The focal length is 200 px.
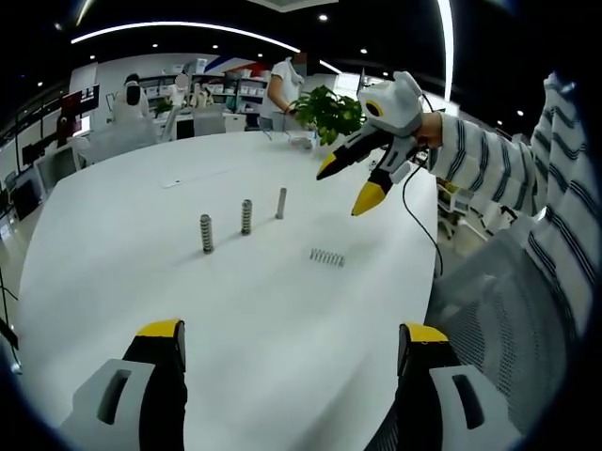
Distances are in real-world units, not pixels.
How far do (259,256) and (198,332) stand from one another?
0.138 m

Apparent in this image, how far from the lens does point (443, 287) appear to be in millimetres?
273

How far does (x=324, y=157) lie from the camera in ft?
2.806

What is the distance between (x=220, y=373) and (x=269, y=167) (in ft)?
1.887

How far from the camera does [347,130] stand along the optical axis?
0.744m

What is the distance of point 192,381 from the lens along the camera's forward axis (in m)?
0.127

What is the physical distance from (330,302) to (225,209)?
257 mm

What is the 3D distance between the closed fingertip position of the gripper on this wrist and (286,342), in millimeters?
89

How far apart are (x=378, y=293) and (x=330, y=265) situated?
84 millimetres

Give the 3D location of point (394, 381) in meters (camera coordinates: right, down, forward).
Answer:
(0.107, 0.161, 0.153)

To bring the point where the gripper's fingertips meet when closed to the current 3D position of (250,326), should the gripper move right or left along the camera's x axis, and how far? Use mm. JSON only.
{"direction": "left", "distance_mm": 53}

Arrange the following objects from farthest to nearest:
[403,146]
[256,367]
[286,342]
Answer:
[403,146], [286,342], [256,367]

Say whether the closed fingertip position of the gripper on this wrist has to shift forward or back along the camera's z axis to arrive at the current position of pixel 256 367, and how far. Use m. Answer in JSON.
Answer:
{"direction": "forward", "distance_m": 0.040}

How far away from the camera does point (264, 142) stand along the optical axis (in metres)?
0.937

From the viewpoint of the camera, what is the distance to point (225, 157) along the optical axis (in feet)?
2.102

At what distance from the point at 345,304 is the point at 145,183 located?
0.549 meters

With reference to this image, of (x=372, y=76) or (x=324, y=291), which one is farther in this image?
(x=372, y=76)

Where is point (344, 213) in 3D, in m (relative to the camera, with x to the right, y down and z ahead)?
(0.107, -0.045, 0.434)

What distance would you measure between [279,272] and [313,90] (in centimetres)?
85.4

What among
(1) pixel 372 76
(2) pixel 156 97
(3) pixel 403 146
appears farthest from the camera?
(1) pixel 372 76

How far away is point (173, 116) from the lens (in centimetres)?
147.1

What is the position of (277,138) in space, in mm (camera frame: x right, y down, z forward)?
(-116, -564, 1079)

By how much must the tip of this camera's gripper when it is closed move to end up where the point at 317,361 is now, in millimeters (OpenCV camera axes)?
(17, 70, 55)

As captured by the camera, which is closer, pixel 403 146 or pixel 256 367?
pixel 256 367

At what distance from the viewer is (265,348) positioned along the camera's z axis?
0.175 metres

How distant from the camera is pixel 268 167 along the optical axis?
60.4 cm
